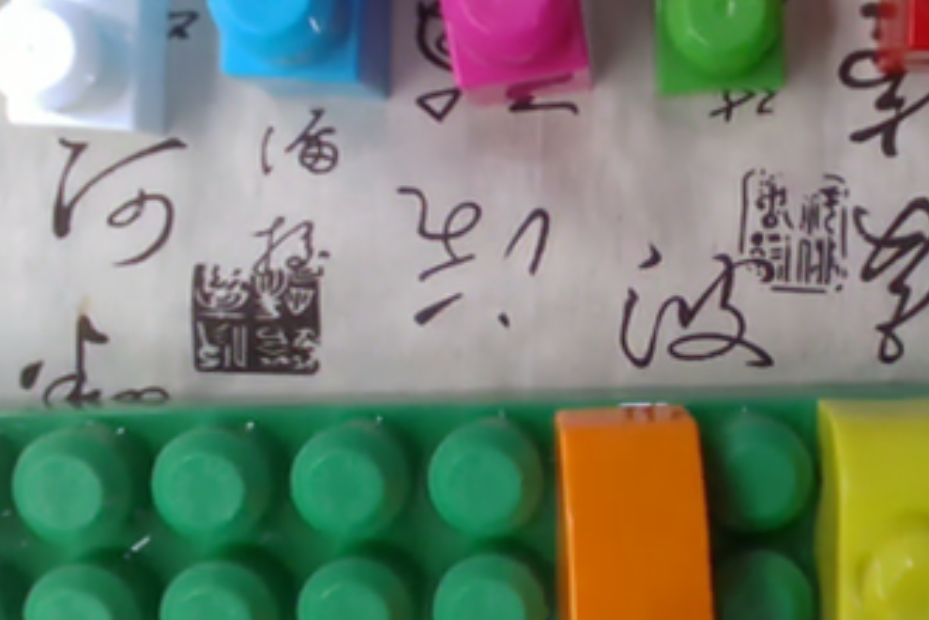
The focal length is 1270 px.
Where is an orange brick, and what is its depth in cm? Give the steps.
Pixel: (637, 590)
Edges: (562, 556), (709, 554)
Span in the image = √((709 − 562)² + (556 − 554)²) = 147 px
True span ≈ 3.2 cm
Distance = focal length × true span / span in the image = 1270 × 3.2 / 147 = 27.6 cm
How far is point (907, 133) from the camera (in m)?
0.326
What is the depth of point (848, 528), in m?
0.275
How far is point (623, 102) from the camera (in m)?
0.323
